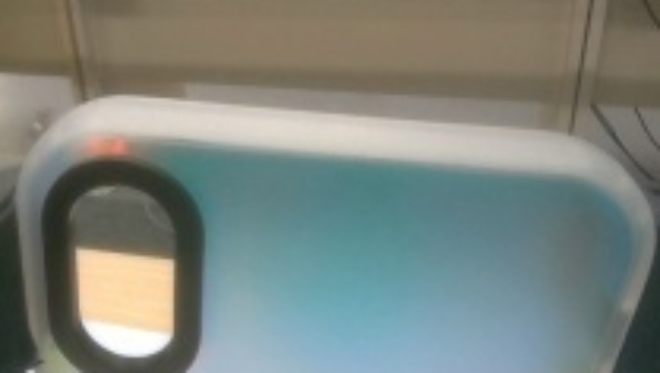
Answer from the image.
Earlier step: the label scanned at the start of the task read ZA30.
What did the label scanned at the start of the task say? The scanned label said ZA30.
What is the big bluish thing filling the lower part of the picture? It looks like a phone case with a translucent pale rim.
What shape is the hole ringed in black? It is a tall oval with straight sides and rounded ends.
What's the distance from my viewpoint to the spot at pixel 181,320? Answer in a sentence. I'd estimate 8.0cm.
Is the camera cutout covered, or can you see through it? It is open, and you can see the surfaces behind it.
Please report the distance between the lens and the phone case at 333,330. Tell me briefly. About 8.2cm.
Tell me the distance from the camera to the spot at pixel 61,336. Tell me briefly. Somewhere near 8.1cm.
